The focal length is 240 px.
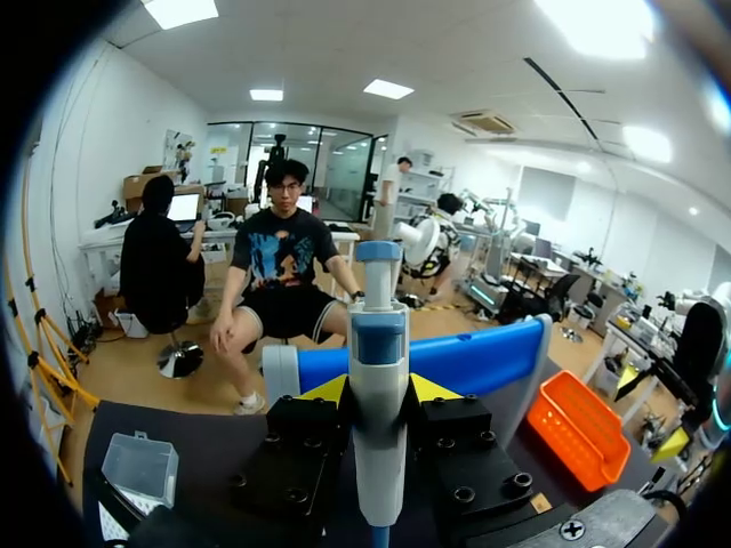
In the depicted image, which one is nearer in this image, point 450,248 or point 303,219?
point 303,219

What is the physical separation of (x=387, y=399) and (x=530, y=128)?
165.47 inches

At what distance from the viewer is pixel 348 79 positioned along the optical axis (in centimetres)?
246.8

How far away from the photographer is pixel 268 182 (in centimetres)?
99.8

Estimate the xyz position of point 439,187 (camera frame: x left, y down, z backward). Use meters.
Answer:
(-1.282, -2.011, -4.576)

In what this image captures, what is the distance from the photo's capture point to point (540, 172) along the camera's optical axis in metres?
4.391

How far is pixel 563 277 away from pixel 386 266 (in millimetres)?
2310

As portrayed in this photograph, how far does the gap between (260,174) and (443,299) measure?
2.638 m

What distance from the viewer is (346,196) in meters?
5.524

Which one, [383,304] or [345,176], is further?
[345,176]

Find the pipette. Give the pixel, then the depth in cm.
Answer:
[378,331], 8.2 cm

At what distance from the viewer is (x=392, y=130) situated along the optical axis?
4.128m

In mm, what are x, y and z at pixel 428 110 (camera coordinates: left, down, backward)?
(-887, -2986, -3260)

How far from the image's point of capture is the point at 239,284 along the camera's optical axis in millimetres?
993

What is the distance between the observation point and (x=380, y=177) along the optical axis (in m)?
4.554

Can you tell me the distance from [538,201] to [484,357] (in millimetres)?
6184

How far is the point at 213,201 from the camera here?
115.53 inches

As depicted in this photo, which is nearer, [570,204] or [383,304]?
[383,304]
